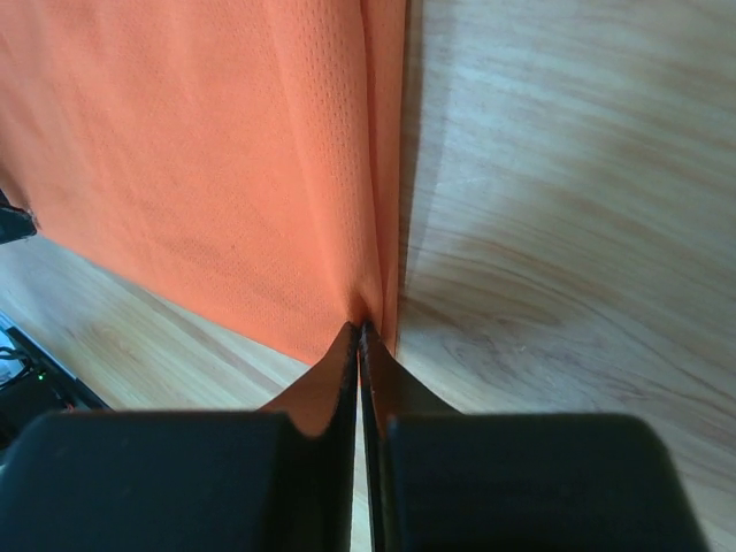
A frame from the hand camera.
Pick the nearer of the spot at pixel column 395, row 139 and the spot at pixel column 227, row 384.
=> spot at pixel column 395, row 139
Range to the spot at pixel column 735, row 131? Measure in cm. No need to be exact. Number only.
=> 7
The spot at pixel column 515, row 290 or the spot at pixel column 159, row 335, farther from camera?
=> spot at pixel column 159, row 335
